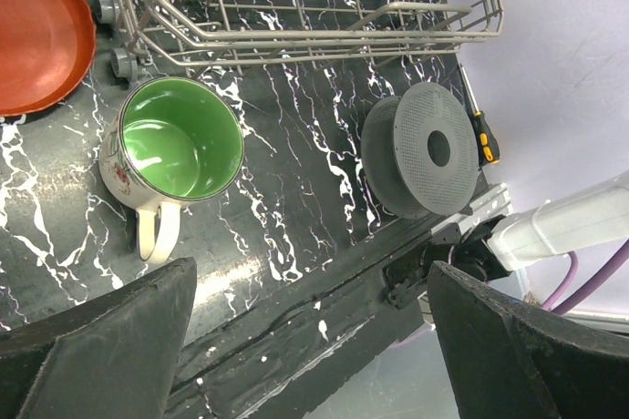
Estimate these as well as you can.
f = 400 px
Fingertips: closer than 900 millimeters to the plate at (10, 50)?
Yes.
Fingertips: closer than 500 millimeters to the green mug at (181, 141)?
Yes.
